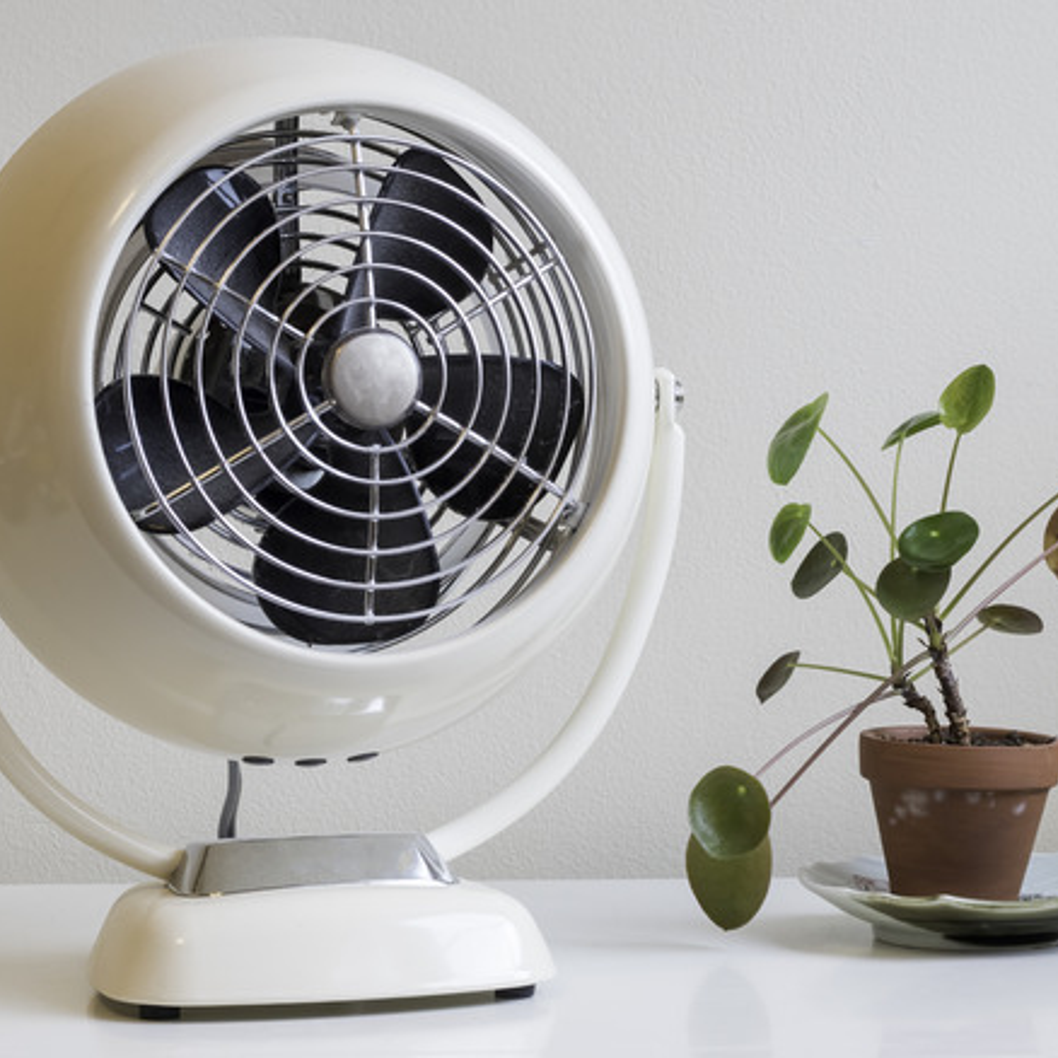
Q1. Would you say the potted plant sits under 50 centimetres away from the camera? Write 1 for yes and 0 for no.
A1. 0

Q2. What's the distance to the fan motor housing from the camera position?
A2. The camera is 81.4 centimetres from the fan motor housing.

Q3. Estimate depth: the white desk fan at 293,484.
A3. The depth is 85.0 centimetres.

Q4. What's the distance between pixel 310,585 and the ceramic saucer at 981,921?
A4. Roughly 27.9 centimetres.

